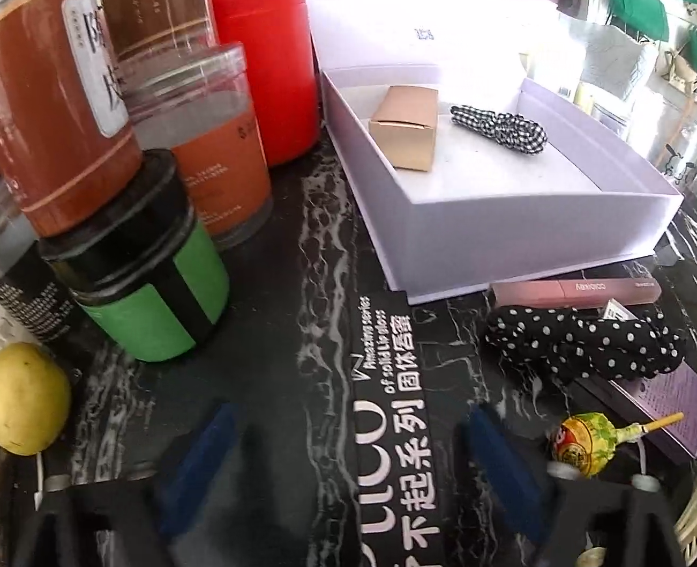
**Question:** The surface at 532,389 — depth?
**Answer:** around 4.9 inches

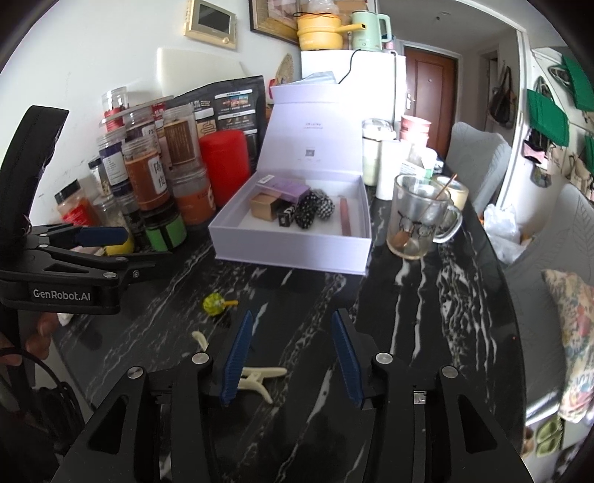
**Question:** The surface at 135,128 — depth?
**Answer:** around 11.0 inches

